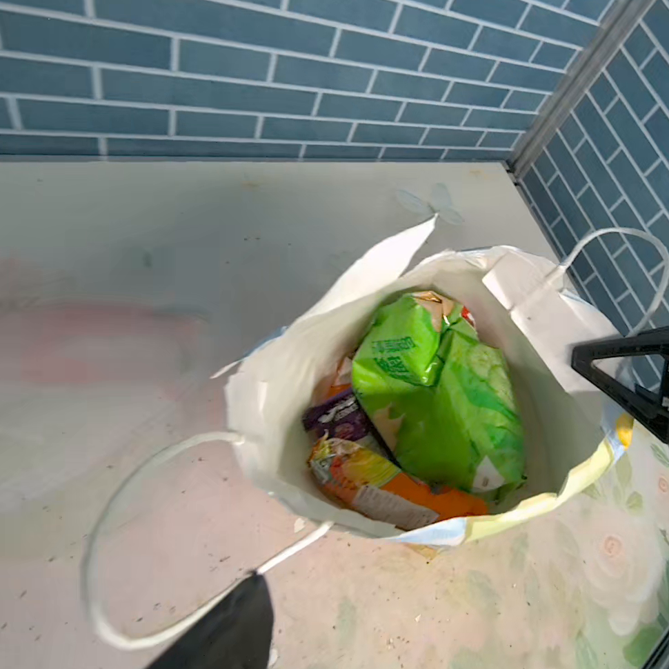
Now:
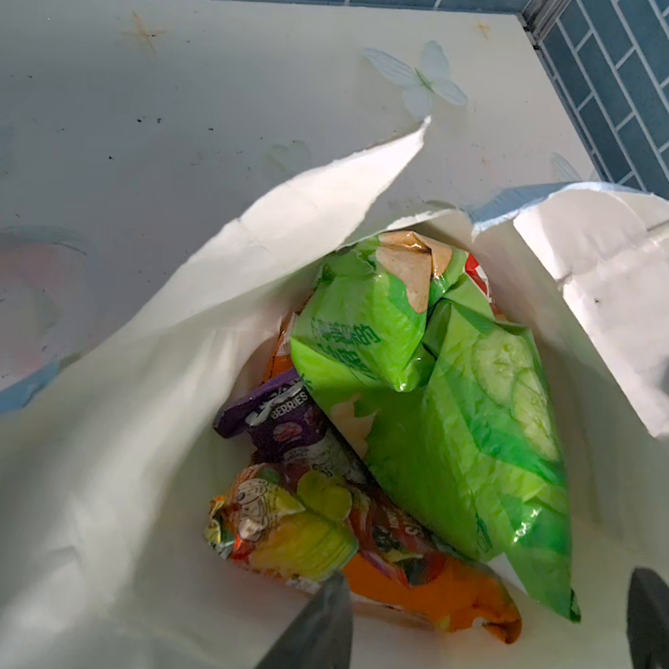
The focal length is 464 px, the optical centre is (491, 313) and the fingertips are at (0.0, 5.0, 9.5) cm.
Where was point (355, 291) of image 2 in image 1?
[402, 317]
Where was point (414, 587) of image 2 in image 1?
[434, 495]
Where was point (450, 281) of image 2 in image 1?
[453, 320]
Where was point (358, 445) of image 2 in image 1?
[390, 439]
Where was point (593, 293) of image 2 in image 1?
[526, 314]
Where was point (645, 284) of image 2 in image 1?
[549, 305]
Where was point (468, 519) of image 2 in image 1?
[465, 445]
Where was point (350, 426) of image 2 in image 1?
[386, 425]
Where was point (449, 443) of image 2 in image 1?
[454, 403]
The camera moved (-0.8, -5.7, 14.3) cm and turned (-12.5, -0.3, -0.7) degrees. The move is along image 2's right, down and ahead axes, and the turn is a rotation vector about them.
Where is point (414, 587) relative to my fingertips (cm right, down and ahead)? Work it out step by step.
In image 1: (434, 495)
Lens distortion: small
Corrected for the turn = (434, 495) rotated by (12.5, 0.3, 0.7) degrees = (438, 385)
Parallax in y = 385 − 587 = -202 px
Pixels from centre = 385 − 313 = 72 px
Depth = (focal length × move down − pixels from centre × move ahead) ÷ parallax = (464 × (-5.7) − 72 × 14.3) ÷ (-202) = (-2644.8 − 1029.6) ÷ (-202) = -3674.4 ÷ (-202) = 18.2 cm
Right of the camera ≈ -3.0 cm
Down from the camera ≈ 10.0 cm
From the fingertips = (right, down, depth) − fingertips = (-3.0, 10.0, 18.2) − (0.0, 5.0, 9.5) = (-3.0, 5.0, 8.7) cm
Would the fingertips close on that exact spot? no
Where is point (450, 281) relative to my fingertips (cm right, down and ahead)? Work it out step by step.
In image 1: (453, 320)
Lens distortion: small
Corrected for the turn = (453, 320) rotated by (12.5, 0.3, 0.7) degrees = (455, 217)
Parallax in y = 217 − 281 = -64 px
Pixels from centre = 217 − 313 = -96 px
Depth = (focal length × move down − pixels from centre × move ahead) ÷ parallax = (464 × (-5.7) − (-96) × 14.3) ÷ (-64) = (-2644.8 − (-1372.8)) ÷ (-64) = -1272 ÷ (-64) = 19.9 cm
Right of the camera = (x − centre x) × depth ÷ focal length = (450 − 491) × 19.9 ÷ 464 = -1.8 cm
Down from the camera = (y − centre y) × depth ÷ focal length = (281 − 313) × 19.9 ÷ 464 = -1.4 cm
From the fingertips = (right, down, depth) − fingertips = (-1.8, -1.4, 19.9) − (0.0, 5.0, 9.5) = (-1.8, -6.4, 10.4) cm
Would the fingertips close on that exact spot? no
